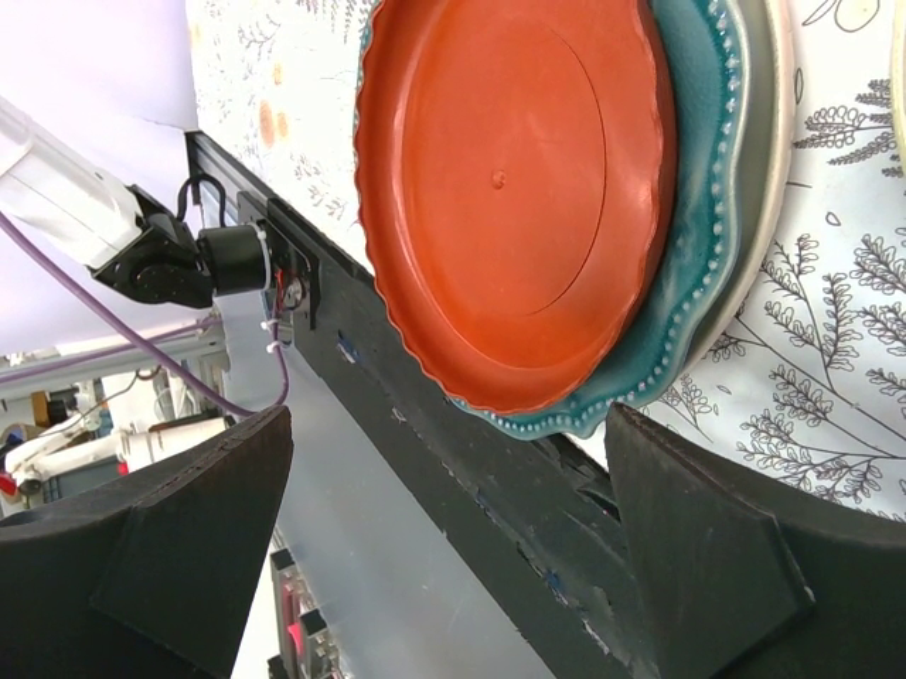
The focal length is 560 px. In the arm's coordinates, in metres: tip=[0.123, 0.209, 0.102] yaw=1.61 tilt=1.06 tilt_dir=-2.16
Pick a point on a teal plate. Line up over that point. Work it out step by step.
Teal plate: at (702, 31)
Where the gripper would land: (570, 380)
Gap right in the image ≈ 0.025 m
Gap up in the image ≈ 0.094 m
Image right, in the arm's axes = (cos(yaw), sin(yaw)) = (cos(1.61), sin(1.61)) = (-0.039, 0.999)
Image up, in the arm's axes = (-sin(yaw), cos(yaw)) = (-0.999, -0.039)
Move = gap right * image right + gap up * image up = 0.025 * (-0.039, 0.999) + 0.094 * (-0.999, -0.039) = (-0.095, 0.021) m
Goal = tip + move = (0.123, 0.209) + (-0.095, 0.021) = (0.028, 0.230) m
Length of the move = sqrt((-0.095)^2 + 0.021^2) = 0.097 m
Lined up to begin with (within 0.02 m)? 0.097 >= 0.02, so no
